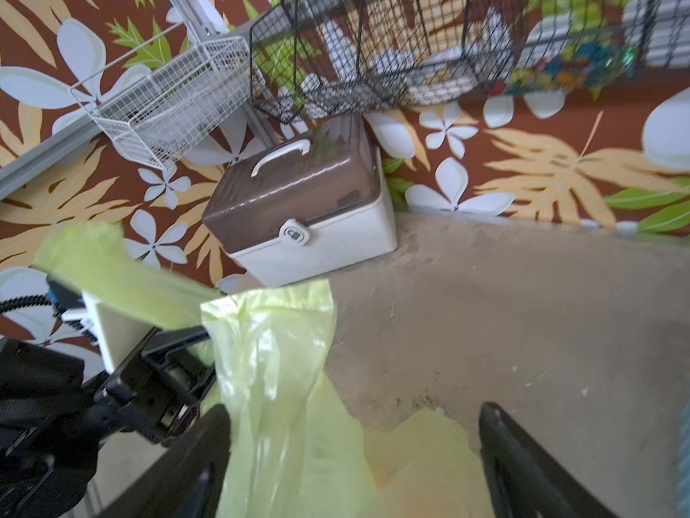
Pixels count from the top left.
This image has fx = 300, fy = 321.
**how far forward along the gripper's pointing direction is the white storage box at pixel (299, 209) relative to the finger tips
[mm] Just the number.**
423

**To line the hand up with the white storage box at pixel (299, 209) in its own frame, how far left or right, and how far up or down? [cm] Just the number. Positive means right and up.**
[-9.5, -8.2]

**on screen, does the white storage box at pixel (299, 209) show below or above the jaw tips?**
above

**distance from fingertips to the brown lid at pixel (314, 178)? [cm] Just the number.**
41.2

